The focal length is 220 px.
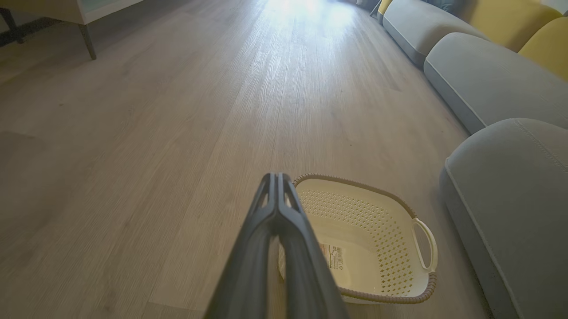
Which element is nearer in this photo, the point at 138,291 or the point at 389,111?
the point at 138,291

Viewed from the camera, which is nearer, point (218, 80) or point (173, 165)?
point (173, 165)

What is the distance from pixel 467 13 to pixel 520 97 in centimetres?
158.8

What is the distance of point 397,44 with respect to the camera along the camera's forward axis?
2047 millimetres

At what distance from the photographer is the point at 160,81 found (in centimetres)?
87.0

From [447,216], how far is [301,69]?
96.4 centimetres

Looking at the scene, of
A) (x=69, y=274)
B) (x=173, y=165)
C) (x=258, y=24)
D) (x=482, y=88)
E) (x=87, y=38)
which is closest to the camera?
(x=69, y=274)

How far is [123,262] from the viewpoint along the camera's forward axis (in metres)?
0.43

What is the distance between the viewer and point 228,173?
643 millimetres

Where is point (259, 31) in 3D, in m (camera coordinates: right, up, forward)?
(-0.151, 0.847, 1.485)

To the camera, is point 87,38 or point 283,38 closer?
point 87,38

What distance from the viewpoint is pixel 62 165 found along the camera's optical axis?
54.6 centimetres

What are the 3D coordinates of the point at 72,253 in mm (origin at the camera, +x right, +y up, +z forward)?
(-426, -203, 426)

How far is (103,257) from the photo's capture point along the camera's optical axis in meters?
0.43

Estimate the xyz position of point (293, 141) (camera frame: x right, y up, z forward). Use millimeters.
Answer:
(41, 43, 796)

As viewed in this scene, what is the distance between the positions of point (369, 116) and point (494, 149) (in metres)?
0.53

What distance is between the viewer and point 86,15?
740mm

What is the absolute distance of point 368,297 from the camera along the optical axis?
0.36 meters

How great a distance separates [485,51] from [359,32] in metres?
1.17

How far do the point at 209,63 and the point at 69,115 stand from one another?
0.59 metres

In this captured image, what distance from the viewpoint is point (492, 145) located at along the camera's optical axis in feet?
1.85

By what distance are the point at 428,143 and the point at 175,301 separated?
1112 mm

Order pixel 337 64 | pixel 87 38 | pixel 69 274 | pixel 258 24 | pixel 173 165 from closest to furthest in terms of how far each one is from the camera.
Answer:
pixel 69 274, pixel 173 165, pixel 87 38, pixel 337 64, pixel 258 24
